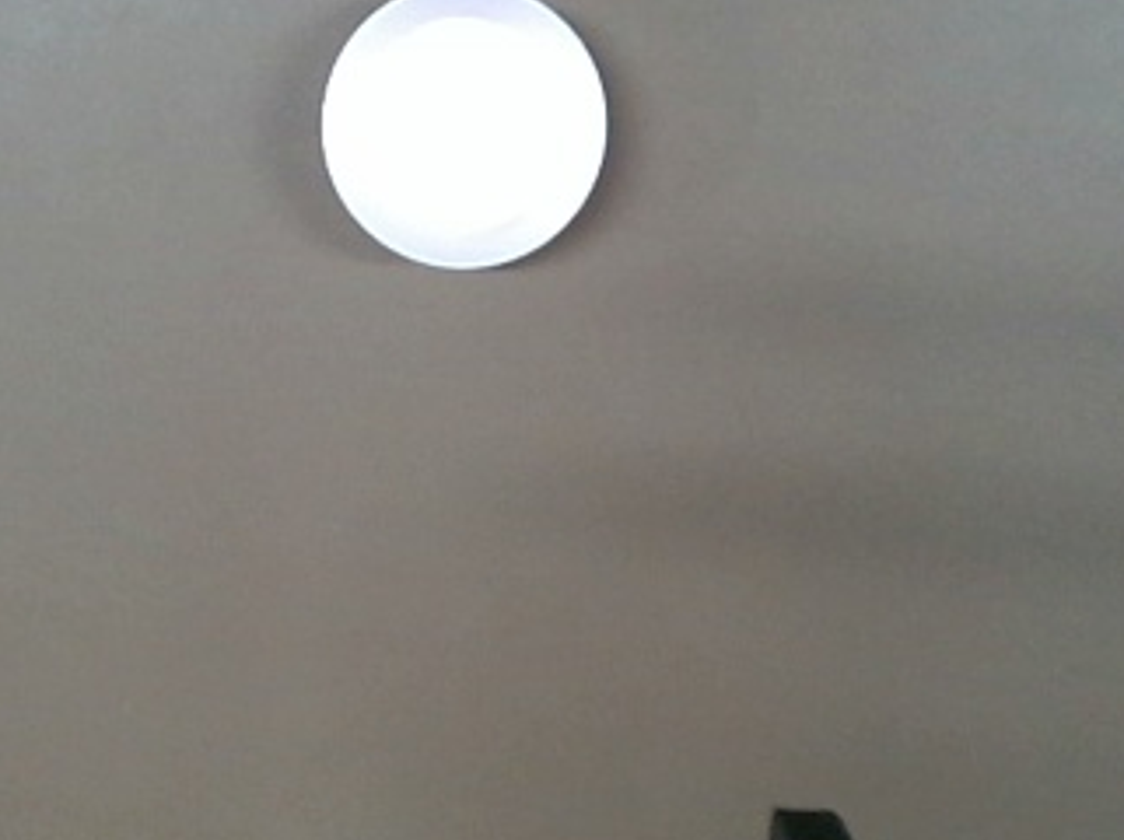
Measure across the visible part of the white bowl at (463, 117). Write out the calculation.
Actual size ≈ 12.2 cm
Opposite edges: (323, 124), (604, 124)
Size in the image = 604 − 323 = 281 px
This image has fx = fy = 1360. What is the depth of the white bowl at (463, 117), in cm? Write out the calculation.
Depth = focal length × actual size ÷ size in the image = 1360 × 12.2 ÷ 281 = 59.0 cm
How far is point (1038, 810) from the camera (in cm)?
67.2
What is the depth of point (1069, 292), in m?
0.622
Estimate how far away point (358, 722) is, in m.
0.674
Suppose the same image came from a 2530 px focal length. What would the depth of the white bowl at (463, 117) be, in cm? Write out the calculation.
Depth = focal length × actual size ÷ size in the image = 2530 × 12.2 ÷ 281 = 109.8 cm
